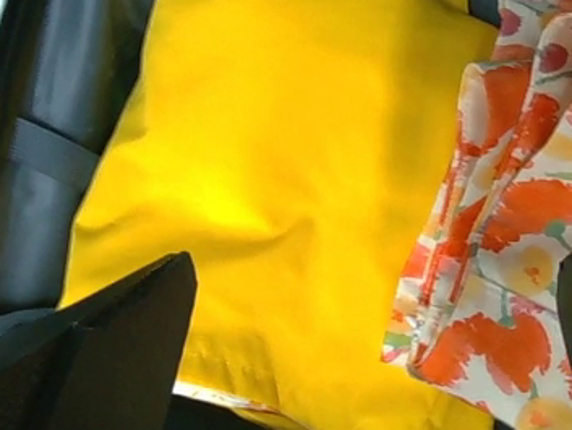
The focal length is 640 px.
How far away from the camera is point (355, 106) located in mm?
329

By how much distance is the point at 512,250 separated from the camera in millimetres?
297

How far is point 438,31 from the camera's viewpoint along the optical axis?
1.038 ft

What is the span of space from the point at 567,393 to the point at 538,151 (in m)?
0.114

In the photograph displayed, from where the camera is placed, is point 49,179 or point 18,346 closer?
point 18,346

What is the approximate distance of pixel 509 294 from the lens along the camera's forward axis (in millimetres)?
293

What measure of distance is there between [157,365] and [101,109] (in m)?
0.276

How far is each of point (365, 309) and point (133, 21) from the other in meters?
0.209

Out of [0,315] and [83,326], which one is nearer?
[83,326]

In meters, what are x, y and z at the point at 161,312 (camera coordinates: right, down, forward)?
(-0.025, 0.019, 0.133)

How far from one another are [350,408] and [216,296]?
94mm

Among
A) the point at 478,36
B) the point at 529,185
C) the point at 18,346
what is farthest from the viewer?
the point at 478,36

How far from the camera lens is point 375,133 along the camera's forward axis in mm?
330

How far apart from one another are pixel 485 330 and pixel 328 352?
94 mm

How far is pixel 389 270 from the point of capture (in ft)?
1.116

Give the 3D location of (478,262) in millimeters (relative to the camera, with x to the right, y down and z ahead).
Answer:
(91, 22, 296)

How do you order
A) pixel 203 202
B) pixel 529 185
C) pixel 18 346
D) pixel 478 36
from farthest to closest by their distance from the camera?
pixel 203 202
pixel 478 36
pixel 529 185
pixel 18 346

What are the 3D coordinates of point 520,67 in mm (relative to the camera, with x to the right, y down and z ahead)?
(106, -67, 277)

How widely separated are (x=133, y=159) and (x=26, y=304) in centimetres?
10.7

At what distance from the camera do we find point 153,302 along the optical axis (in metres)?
0.128

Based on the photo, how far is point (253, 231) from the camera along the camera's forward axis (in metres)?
0.355

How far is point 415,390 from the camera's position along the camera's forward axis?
33.7 centimetres

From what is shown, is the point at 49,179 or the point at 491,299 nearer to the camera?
the point at 491,299
